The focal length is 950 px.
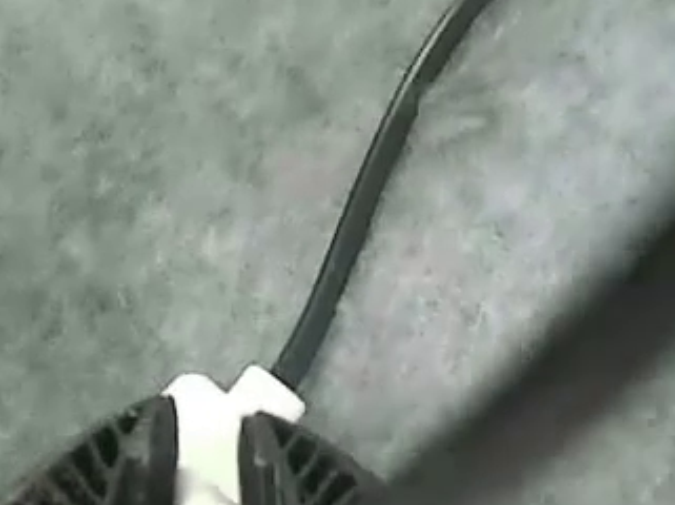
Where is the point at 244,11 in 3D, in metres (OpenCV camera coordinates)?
(-0.016, -0.043, 0.169)

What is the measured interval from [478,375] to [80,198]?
75 millimetres

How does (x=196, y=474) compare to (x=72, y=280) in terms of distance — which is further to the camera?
(x=72, y=280)

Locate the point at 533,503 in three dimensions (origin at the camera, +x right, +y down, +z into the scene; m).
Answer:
(0.033, 0.043, 0.166)

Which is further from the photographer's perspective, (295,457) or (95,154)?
(95,154)

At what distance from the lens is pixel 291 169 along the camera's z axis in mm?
167

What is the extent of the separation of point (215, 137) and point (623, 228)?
0.074 metres

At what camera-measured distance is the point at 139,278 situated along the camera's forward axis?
15.9 centimetres

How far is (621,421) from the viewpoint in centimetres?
17.1

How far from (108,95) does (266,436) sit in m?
0.073

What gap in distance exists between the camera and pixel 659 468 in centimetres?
17.1

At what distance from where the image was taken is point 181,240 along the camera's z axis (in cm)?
16.1

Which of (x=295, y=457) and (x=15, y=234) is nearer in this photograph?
(x=295, y=457)

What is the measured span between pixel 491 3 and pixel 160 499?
4.35 inches

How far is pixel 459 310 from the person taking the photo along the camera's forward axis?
169mm

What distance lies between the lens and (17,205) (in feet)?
0.515

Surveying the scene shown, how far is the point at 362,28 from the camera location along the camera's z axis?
0.173 m
